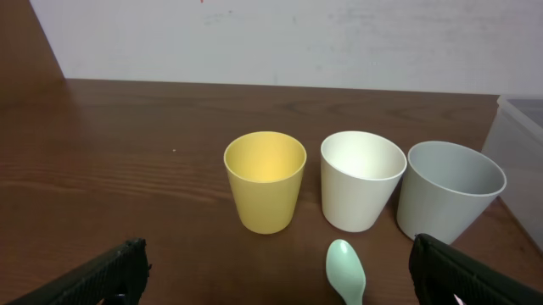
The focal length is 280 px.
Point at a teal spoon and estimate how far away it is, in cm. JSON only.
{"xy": [345, 274], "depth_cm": 23.6}
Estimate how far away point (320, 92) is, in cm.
56.4
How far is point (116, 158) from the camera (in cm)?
38.5
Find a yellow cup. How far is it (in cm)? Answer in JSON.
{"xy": [265, 155], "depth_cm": 29.4}
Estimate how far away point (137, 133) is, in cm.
43.9
